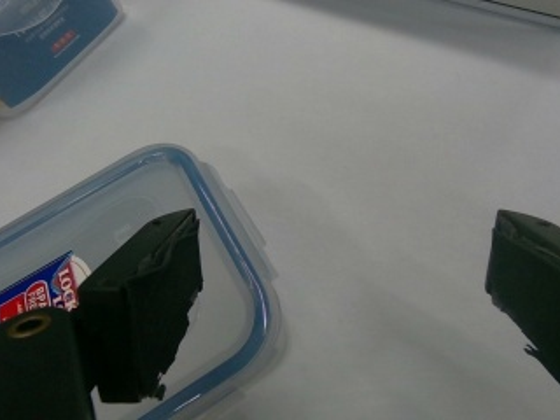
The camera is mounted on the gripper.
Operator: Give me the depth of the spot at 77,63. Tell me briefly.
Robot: The camera is separated from the spot at 77,63 by 277mm.
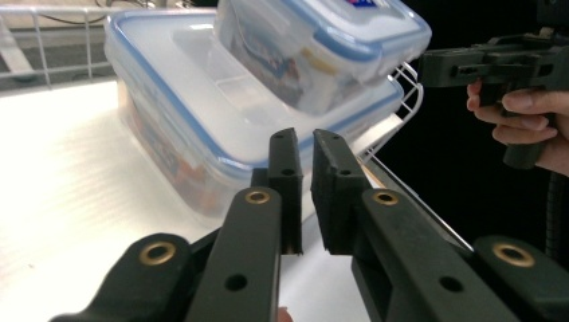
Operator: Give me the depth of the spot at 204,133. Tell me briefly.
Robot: The camera is separated from the spot at 204,133 by 128mm.
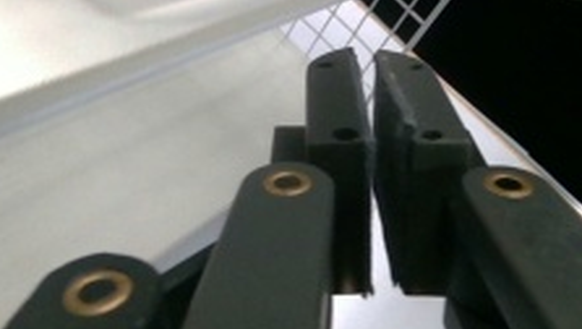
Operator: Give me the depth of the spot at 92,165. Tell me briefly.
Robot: The camera is separated from the spot at 92,165 by 347mm.
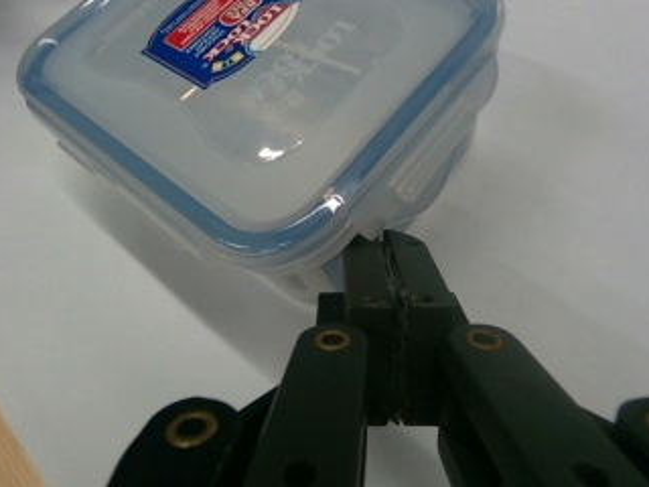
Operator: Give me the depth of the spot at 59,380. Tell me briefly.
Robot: The camera is separated from the spot at 59,380 by 146mm.
